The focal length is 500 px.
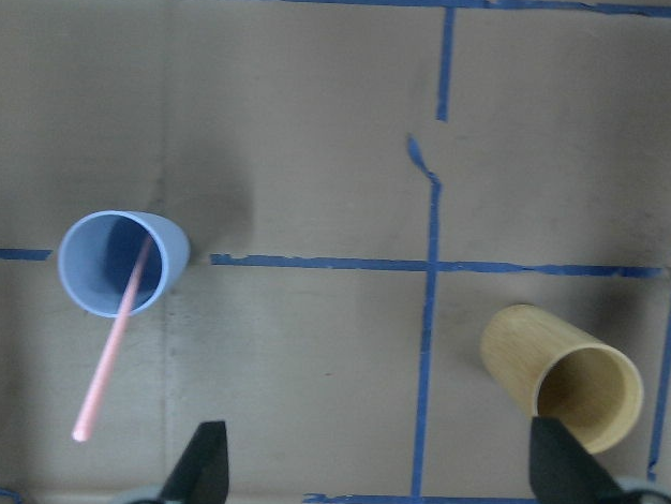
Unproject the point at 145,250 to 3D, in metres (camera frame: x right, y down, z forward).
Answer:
(-0.176, -0.001, 0.460)

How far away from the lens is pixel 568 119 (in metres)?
0.457

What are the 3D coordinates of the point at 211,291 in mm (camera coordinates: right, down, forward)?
(-119, 38, 478)

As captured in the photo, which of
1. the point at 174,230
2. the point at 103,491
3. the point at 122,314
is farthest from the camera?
the point at 103,491

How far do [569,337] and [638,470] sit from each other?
25.4 cm

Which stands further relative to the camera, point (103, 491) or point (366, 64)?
point (103, 491)

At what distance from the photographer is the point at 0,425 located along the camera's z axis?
1.625ft

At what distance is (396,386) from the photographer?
1.605 ft

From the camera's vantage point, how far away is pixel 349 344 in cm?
48.4

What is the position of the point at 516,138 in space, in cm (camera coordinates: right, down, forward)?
(16.9, -10.6, 45.9)

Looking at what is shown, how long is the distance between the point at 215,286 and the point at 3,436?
0.265 m

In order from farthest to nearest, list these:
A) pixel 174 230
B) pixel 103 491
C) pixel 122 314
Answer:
pixel 103 491 → pixel 174 230 → pixel 122 314

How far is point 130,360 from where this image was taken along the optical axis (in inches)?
19.16

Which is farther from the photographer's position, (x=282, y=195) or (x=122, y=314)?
(x=282, y=195)

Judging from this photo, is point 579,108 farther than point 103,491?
No

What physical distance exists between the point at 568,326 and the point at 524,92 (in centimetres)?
21.6

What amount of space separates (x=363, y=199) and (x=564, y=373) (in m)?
0.233

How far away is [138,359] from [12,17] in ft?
1.098

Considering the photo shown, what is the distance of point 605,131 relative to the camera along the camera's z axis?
458 mm

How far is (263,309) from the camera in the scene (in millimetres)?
480

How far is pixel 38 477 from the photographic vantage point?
1.647ft

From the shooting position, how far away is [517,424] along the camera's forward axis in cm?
49.4

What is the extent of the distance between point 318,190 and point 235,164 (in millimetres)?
81
